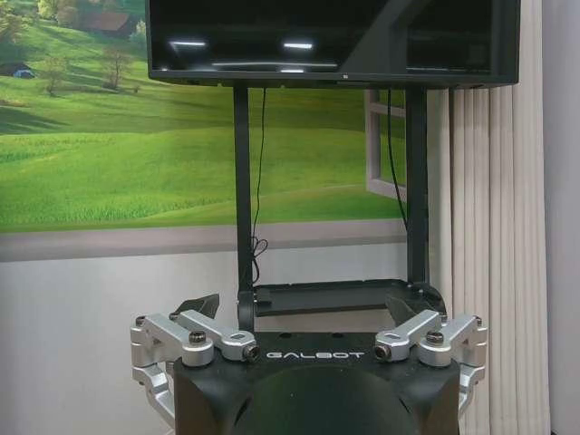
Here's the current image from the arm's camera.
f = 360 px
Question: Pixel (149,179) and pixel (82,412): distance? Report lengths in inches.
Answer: Approx. 29.1 inches.

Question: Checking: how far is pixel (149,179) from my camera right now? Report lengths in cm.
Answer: Approx. 105.9 centimetres.

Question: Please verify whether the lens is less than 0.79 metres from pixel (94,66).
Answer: Nope.

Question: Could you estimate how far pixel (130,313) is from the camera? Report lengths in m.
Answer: Approx. 1.064 metres.

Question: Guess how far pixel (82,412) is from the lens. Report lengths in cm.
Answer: Approx. 106.9 centimetres.

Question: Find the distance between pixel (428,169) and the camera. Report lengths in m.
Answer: Approx. 1.099 metres.

